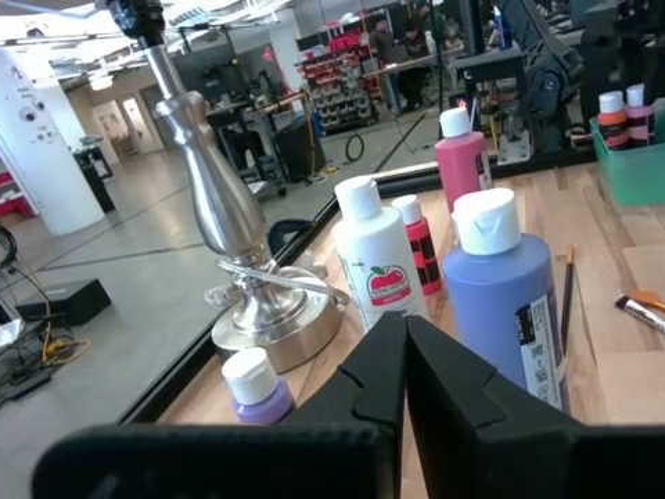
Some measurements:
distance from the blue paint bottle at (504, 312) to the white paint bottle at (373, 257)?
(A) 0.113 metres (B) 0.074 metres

A

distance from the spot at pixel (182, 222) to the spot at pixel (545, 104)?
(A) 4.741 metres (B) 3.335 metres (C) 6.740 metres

B

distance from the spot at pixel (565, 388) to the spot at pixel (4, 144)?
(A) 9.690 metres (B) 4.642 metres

B

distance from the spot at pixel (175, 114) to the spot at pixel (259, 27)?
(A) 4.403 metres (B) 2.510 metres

A

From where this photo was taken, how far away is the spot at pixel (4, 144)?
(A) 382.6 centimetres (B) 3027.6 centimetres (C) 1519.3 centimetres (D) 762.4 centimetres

A

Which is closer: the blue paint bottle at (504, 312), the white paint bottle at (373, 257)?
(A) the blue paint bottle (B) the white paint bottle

A

